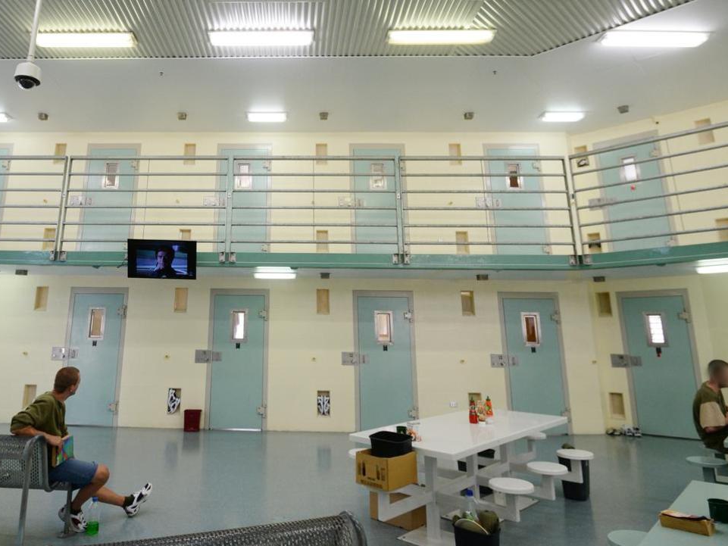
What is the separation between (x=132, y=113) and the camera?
650 centimetres

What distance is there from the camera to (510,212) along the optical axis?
7.40 meters

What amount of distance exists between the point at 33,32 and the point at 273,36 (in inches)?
103

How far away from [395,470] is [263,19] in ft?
16.8

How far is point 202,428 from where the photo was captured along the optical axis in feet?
20.4

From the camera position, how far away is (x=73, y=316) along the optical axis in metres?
6.32

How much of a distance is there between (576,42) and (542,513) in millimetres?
5548

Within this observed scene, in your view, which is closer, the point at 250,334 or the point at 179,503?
the point at 179,503

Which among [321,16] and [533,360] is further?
[533,360]

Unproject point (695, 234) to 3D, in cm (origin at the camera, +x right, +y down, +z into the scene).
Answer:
(514, -61, 688)

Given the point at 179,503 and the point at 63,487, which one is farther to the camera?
the point at 179,503

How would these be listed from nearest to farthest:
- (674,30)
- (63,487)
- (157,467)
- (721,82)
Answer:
1. (63,487)
2. (157,467)
3. (674,30)
4. (721,82)

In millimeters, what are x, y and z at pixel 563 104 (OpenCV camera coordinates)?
(3207, -2752, 6925)

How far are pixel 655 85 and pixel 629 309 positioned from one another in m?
3.47

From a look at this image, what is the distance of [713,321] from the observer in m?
6.64

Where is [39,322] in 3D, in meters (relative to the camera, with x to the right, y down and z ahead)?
(-5.56, 0.86, 6.26)

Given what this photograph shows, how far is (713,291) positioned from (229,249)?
7.27 metres

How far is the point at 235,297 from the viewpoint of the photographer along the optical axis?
6.63 m

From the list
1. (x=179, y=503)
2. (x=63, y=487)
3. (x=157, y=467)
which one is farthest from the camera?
(x=157, y=467)

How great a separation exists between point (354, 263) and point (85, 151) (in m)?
5.67

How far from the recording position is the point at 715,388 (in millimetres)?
4278

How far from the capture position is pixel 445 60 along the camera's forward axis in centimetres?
569

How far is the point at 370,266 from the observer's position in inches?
216
